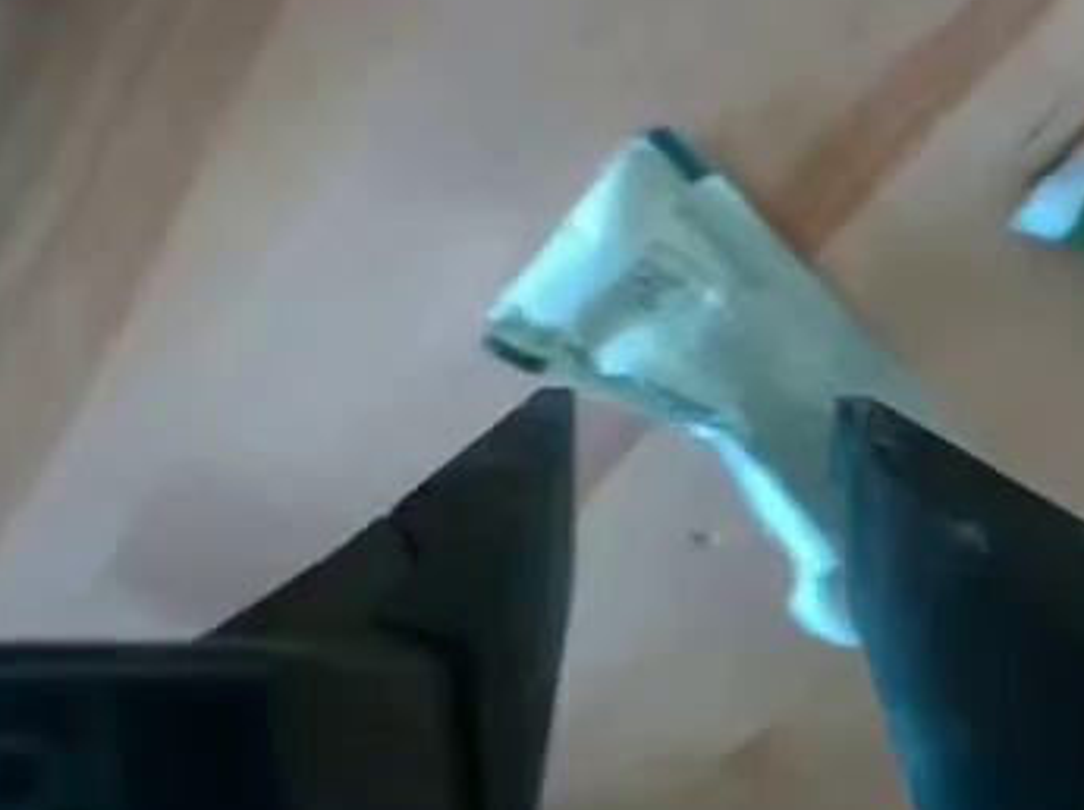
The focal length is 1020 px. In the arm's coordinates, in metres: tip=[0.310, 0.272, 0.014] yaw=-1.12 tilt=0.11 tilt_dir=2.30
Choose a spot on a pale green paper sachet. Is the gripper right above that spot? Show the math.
Pale green paper sachet: pixel (667, 296)
Going straight down, the gripper lands at: (721, 438)
Gap right in the image: about -0.006 m
Gap up in the image: about 0.016 m
Image right, in the arm's axes = (cos(yaw), sin(yaw)) = (cos(-1.12), sin(-1.12)) = (0.436, -0.900)
Image up, in the arm's axes = (-sin(yaw), cos(yaw)) = (0.900, 0.436)
Move = gap right * image right + gap up * image up = -0.006 * (0.436, -0.900) + 0.016 * (0.900, 0.436) = (0.012, 0.012) m
New position = tip + move = (0.310, 0.272) + (0.012, 0.012) = (0.322, 0.284) m
Length of the move = sqrt(0.012^2 + 0.012^2) = 0.017 m
Lined up (within 0.02 m)? 0.017 < 0.02, so yes
